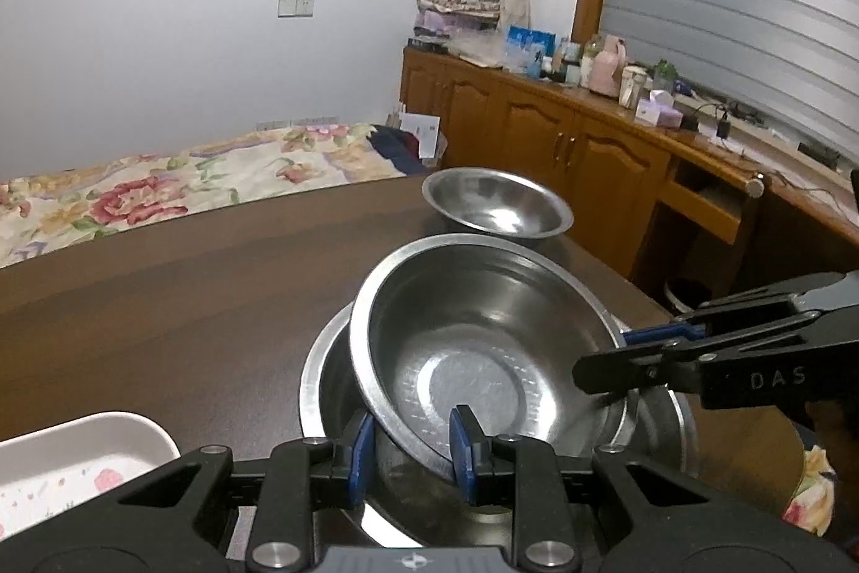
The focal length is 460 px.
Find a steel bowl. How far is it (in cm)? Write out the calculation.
Pixel: (482, 201)
Opposite edges: (422, 188), (573, 220)
Apparent size = √((573 - 422)² + (220 - 188)²) = 154 px
Physical size ≈ 13.6 cm
Distance = focal length · physical size / apparent size = 460 · 13.6 / 154 = 40.6 cm
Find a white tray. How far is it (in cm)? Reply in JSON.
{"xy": [89, 451], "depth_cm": 17.1}
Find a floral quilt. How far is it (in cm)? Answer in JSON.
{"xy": [171, 190], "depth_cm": 104.6}
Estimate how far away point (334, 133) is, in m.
1.418
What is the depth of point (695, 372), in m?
0.148
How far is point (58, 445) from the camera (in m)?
0.161
